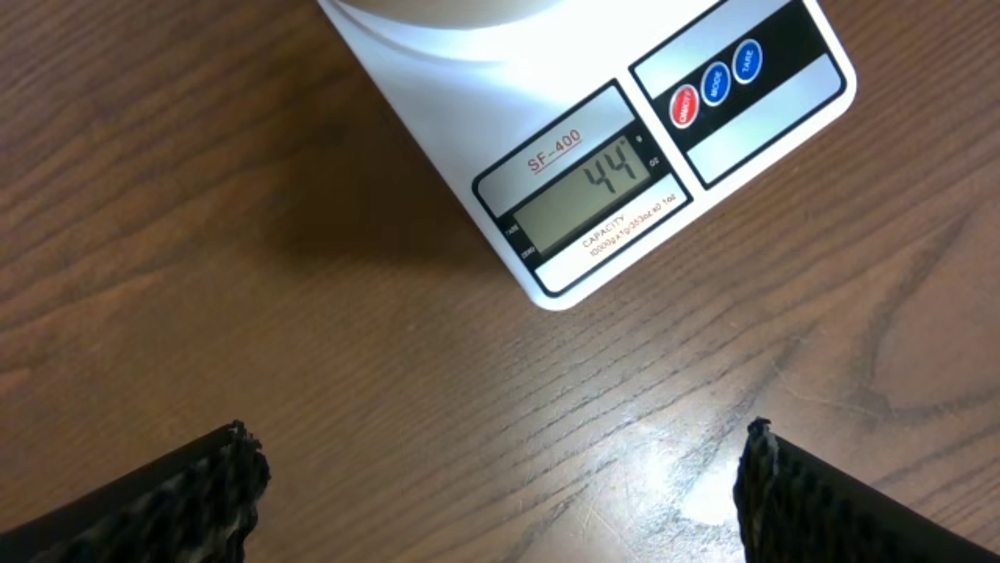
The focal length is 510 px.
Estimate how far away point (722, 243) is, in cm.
21.2
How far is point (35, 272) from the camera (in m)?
0.217
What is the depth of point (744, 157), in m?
0.195
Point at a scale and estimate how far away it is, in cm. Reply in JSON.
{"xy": [596, 114], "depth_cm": 19.0}
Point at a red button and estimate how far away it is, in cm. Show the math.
Location: (685, 102)
Edges: (685, 85), (685, 127)
Size in pixels = 127 − 85 = 42 px
Physical size ≈ 1.6 cm
Depth = focal length × physical size ÷ size in pixels = 510 × 1.6 ÷ 42 = 19.4 cm
